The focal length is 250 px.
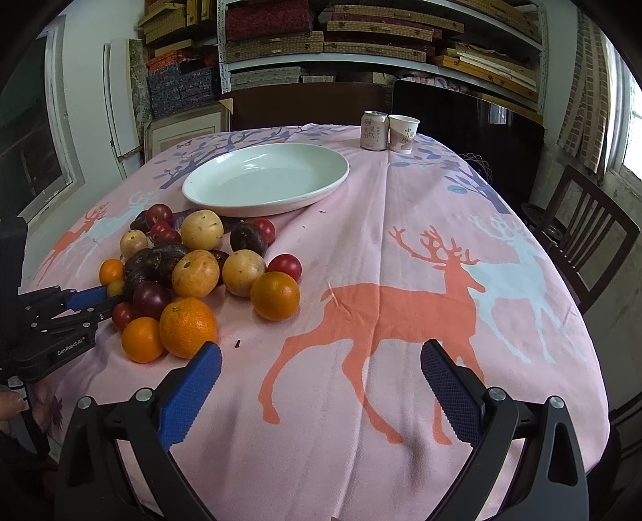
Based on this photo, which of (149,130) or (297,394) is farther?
(149,130)

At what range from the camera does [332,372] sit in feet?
0.51

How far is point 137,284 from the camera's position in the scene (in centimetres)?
18.1

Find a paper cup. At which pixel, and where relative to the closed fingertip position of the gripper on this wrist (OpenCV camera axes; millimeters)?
[403, 128], offset (176, -354, 326)

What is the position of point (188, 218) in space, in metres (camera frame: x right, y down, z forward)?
(-0.128, -0.053, 0.207)

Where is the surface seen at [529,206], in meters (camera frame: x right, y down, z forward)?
(1.181, -0.385, 1.007)

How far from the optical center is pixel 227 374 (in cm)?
15.2

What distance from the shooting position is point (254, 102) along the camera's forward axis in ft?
3.53

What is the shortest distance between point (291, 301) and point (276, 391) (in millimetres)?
66

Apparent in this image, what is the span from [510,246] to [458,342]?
18.3 centimetres

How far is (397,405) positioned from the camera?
0.447 feet

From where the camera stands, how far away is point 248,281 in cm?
19.4

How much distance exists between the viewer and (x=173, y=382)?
7.1cm

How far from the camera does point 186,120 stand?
1080mm

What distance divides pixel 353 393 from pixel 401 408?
33mm

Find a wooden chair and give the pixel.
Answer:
(582, 229)

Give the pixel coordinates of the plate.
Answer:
[339, 176]

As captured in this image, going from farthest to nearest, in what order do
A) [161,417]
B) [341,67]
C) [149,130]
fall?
[149,130] → [341,67] → [161,417]

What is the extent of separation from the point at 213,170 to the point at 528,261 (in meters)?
0.50

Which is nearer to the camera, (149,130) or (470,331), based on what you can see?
(470,331)
